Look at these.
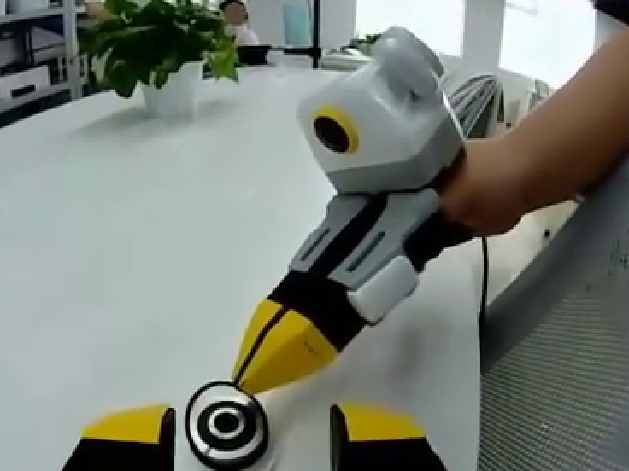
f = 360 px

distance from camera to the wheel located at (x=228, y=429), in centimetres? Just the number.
16.2
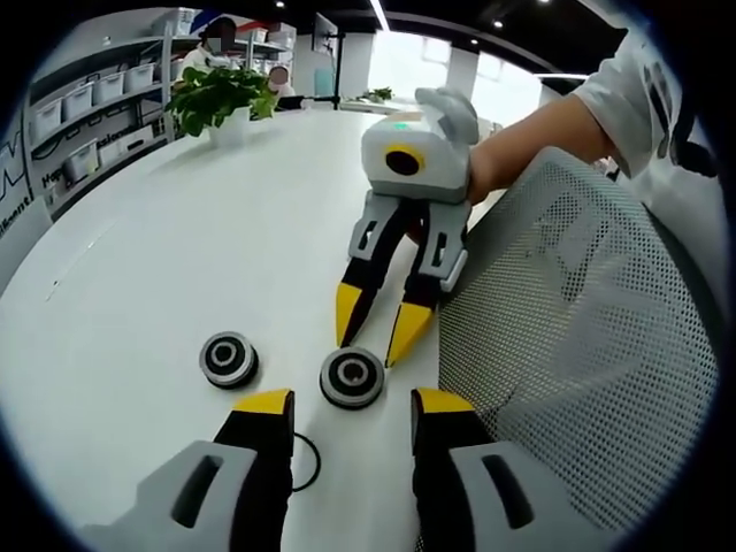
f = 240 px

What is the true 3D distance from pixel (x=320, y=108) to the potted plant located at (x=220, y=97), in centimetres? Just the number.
145.1
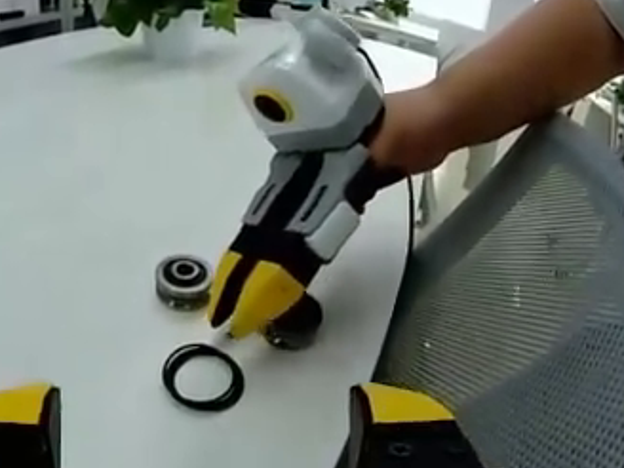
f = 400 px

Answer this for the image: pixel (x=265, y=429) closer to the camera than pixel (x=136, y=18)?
Yep
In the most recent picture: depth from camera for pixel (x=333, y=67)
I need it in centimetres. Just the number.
22.4
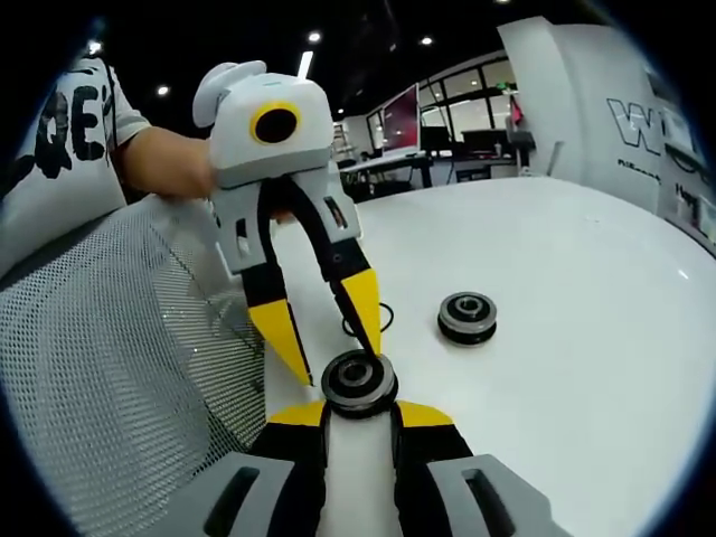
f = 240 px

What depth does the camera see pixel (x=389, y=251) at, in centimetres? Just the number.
30.3
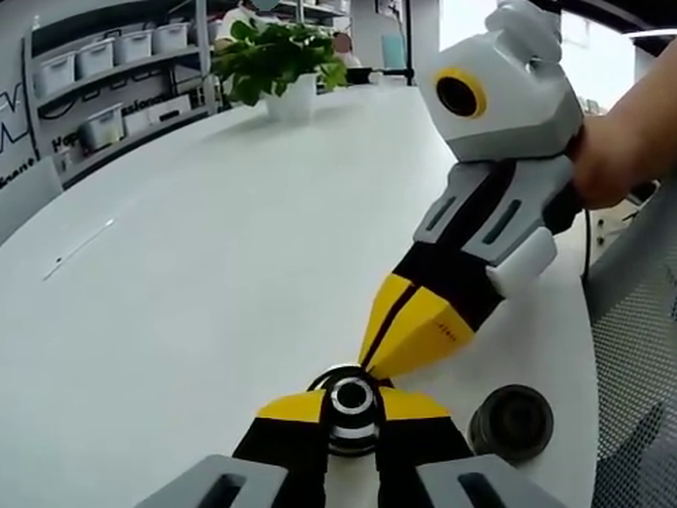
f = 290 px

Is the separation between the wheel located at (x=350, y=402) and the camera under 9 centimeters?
Nope
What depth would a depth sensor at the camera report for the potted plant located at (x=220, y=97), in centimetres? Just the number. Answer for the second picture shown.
45.7
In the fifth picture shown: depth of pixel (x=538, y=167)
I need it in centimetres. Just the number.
10.5
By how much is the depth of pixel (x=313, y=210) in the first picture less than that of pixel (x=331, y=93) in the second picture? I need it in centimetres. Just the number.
114.7
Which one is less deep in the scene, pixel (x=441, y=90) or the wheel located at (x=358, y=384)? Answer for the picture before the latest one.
wheel located at (x=358, y=384)
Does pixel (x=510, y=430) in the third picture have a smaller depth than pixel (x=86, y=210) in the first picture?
Yep
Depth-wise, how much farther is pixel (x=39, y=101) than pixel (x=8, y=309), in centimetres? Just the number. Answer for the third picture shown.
31.0
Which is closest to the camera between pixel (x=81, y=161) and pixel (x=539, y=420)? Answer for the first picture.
pixel (x=539, y=420)
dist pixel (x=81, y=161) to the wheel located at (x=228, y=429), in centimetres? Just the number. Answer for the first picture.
53.8
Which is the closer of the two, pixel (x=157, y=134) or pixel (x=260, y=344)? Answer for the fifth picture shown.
pixel (x=260, y=344)
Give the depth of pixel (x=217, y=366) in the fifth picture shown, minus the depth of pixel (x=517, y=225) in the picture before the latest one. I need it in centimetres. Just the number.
-15.3
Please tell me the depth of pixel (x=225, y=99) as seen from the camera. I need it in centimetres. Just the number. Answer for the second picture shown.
46.9
